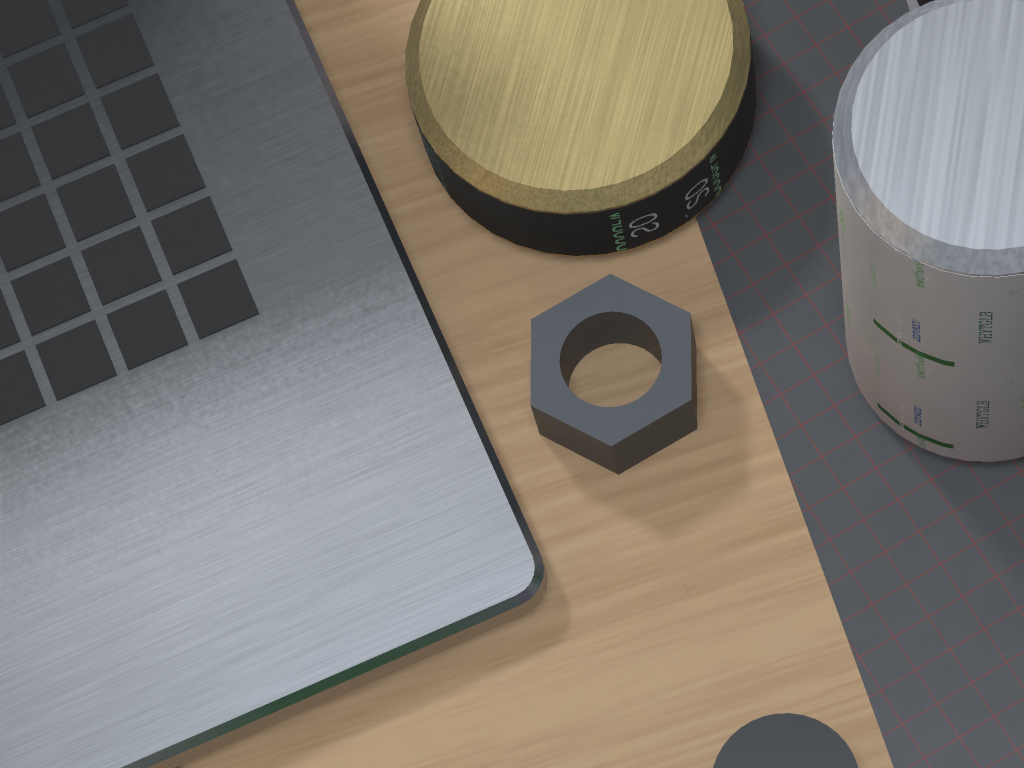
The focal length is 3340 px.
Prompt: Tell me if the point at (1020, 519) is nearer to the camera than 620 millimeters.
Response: No

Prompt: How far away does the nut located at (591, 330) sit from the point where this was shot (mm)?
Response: 809

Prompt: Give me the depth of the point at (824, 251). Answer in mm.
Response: 823

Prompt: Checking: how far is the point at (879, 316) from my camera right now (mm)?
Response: 739

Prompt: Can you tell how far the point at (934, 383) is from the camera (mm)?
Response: 753

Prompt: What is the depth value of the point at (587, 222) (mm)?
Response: 806

